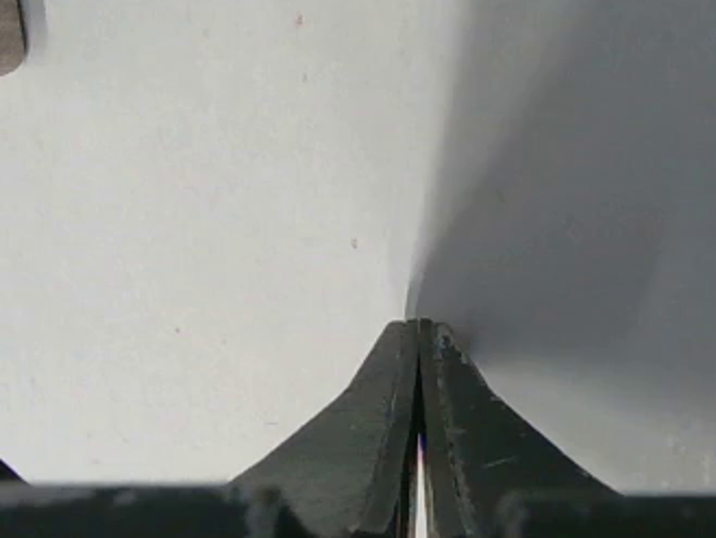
I'd like the distance from the camera to point [125, 356].
Somewhere near 236 millimeters.
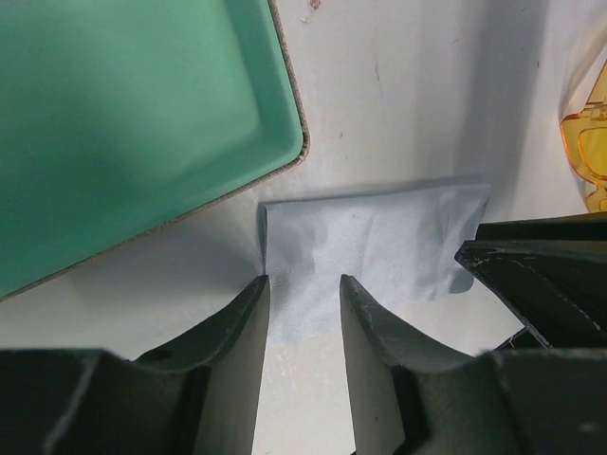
I'd like the distance from the camera to point [374, 341].
Somewhere near 81 millimeters.
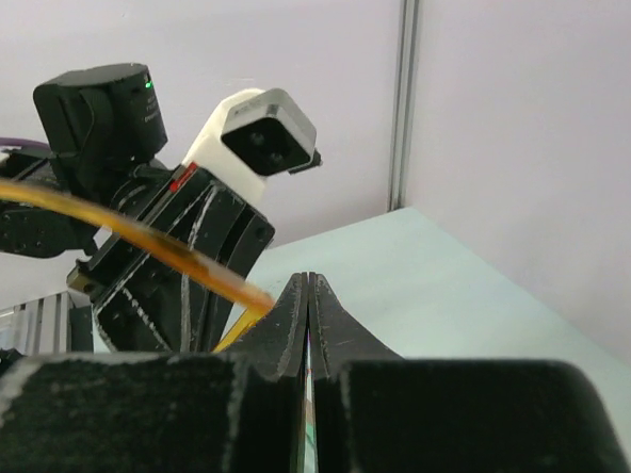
I'd like the distance from the camera to point [392, 52].
Somewhere near 839 millimeters.
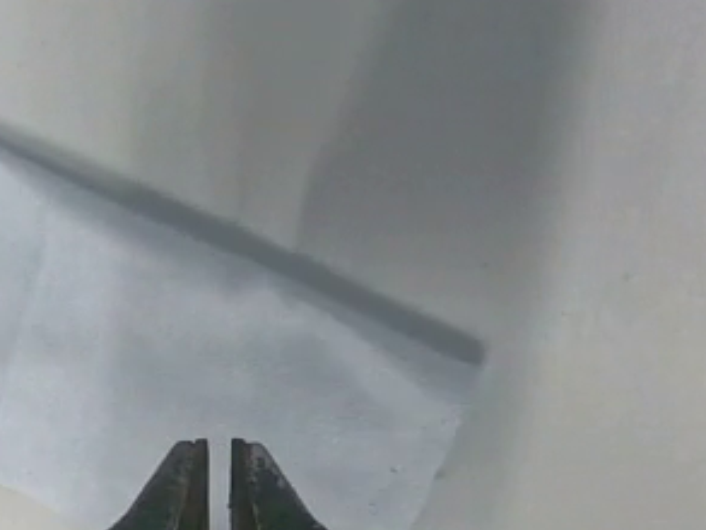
I'd like the distance from the camera to point [562, 420].
Somewhere near 163 millimeters.
